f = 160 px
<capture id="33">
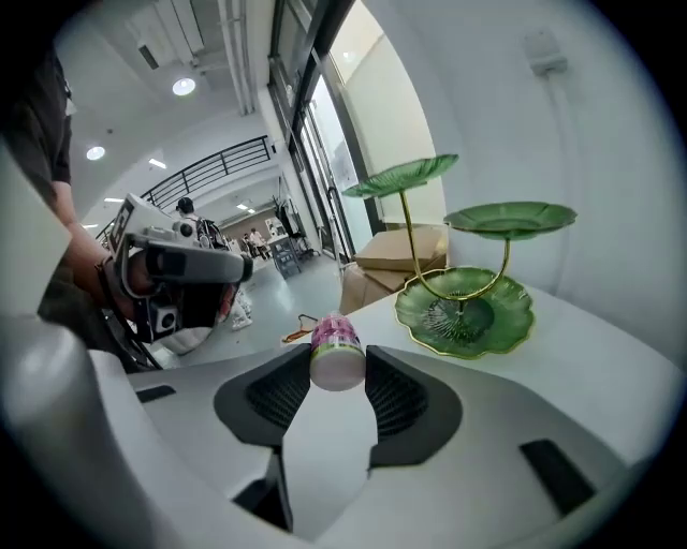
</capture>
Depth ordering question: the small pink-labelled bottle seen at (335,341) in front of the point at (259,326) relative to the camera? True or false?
true
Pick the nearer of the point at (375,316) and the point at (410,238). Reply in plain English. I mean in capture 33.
In the comparison between the point at (375,316) and the point at (410,238), the closer to the camera is the point at (410,238).
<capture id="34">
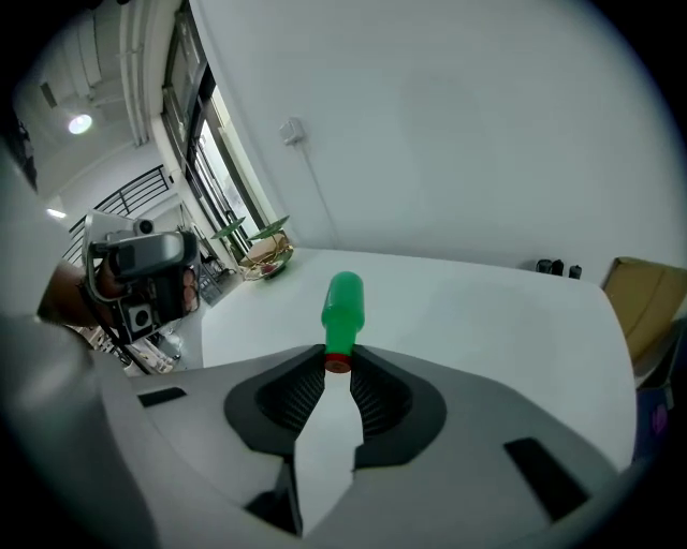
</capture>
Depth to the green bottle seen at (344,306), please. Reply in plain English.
The z-distance from the camera to the green bottle seen at (344,306) is 4.7 inches.
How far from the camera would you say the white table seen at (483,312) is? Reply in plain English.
The white table seen at (483,312) appears at a camera distance of 8.6 inches.
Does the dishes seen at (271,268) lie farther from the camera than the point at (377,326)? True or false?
true
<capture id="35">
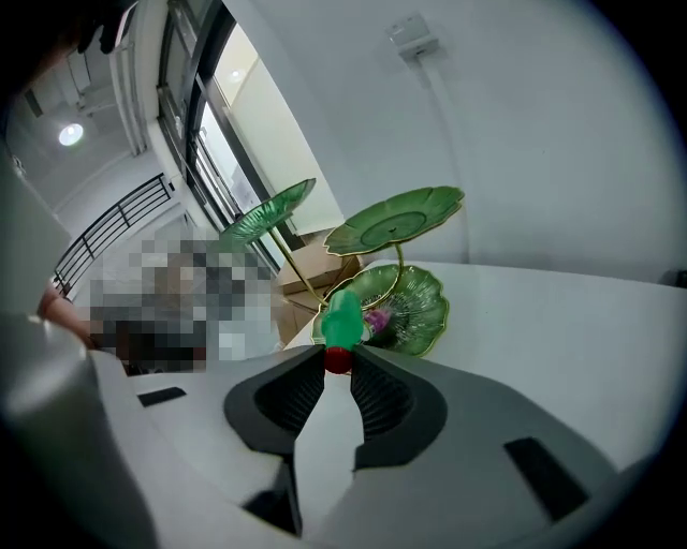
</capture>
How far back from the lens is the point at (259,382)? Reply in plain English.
The point at (259,382) sits 2.2 inches from the camera.
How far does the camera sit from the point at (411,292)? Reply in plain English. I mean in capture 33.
Seen from the camera, the point at (411,292) lies at a depth of 13.0 inches.
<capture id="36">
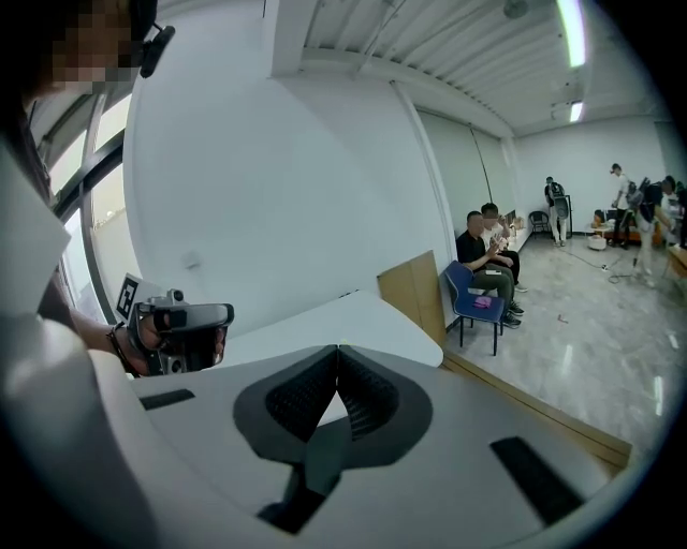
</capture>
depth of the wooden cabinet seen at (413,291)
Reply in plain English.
Along the camera's viewing axis, the wooden cabinet seen at (413,291) is 50.4 inches out.
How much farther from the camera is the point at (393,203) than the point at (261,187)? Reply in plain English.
The camera's distance to the point at (393,203) is greater than its distance to the point at (261,187) by 11.9 inches.
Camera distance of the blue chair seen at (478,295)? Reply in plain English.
Measured from the camera, the blue chair seen at (478,295) is 51.4 inches away.
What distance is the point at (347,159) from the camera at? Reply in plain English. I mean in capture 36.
Looking through the camera, the point at (347,159) is about 38.5 inches away.
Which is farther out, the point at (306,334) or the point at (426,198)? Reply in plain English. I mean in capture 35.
Between the point at (306,334) and the point at (426,198), the more distant from the lens is the point at (306,334).
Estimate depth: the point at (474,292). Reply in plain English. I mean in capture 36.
Relative to the camera, the point at (474,292) sits at a depth of 53.3 inches.
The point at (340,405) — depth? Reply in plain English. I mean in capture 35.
The camera sees the point at (340,405) at a depth of 8.1 inches.
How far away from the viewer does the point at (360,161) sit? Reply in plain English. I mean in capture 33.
From where the picture was taken, the point at (360,161) is about 48.0 inches away.
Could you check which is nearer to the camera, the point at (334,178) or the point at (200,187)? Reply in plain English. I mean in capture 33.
Of the point at (334,178) and the point at (200,187), the shallower in depth is the point at (334,178).
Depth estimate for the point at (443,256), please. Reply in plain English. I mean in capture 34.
The distance from the camera to the point at (443,256) is 19.4 inches.
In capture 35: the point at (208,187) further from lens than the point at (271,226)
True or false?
true
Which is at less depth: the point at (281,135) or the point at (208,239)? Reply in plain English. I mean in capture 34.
Of the point at (281,135) and the point at (208,239), the camera is closer to the point at (281,135).
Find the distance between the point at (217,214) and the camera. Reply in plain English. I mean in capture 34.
Looking through the camera, the point at (217,214) is about 99.4 inches away.
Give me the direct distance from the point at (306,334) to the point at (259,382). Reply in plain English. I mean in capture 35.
The segment joining the point at (306,334) and the point at (259,382) has a length of 13.0 inches.
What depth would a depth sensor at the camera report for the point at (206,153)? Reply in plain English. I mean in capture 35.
The distance between the camera and the point at (206,153) comes out to 51.6 inches.
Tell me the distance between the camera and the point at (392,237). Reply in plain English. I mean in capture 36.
The camera sees the point at (392,237) at a depth of 45.9 inches.
